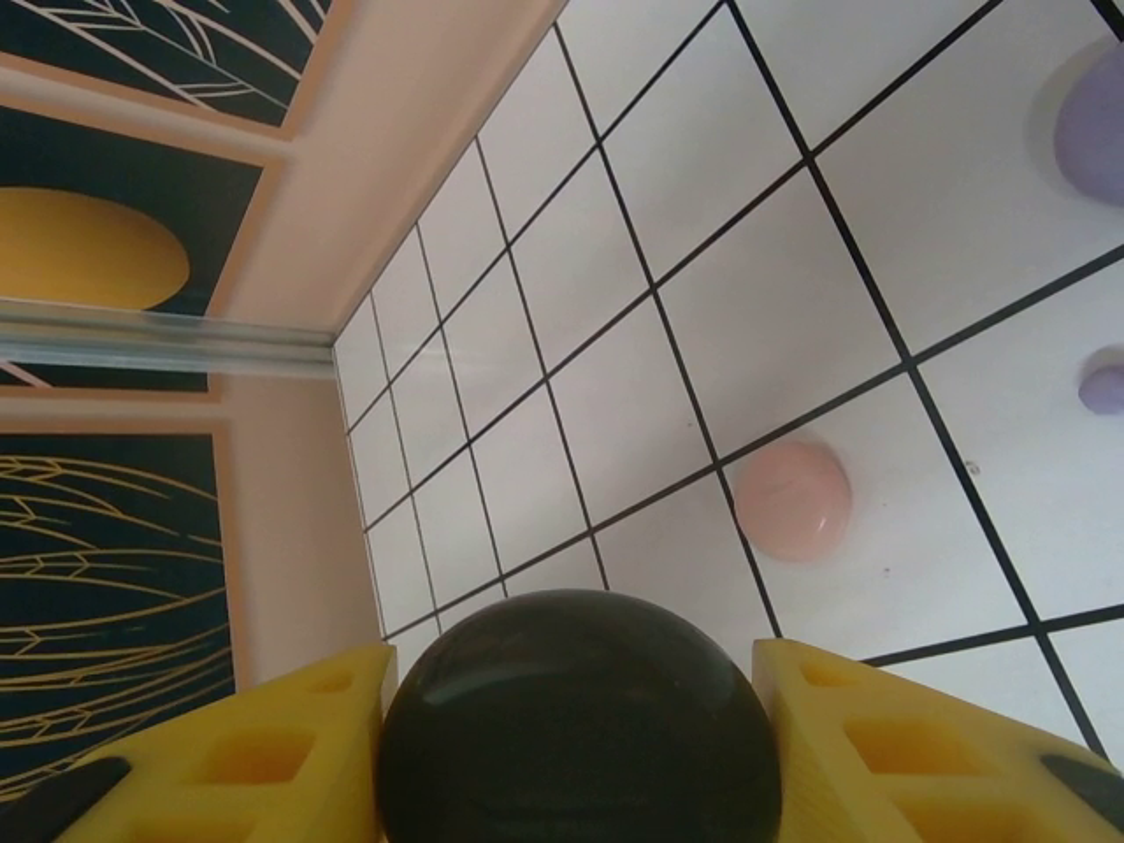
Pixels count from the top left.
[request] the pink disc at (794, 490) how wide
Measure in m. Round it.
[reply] ~0.05m
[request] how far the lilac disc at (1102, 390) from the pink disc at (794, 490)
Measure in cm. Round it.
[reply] ~11cm
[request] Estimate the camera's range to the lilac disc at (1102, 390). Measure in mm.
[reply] ~211mm
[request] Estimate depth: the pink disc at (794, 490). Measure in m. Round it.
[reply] ~0.28m
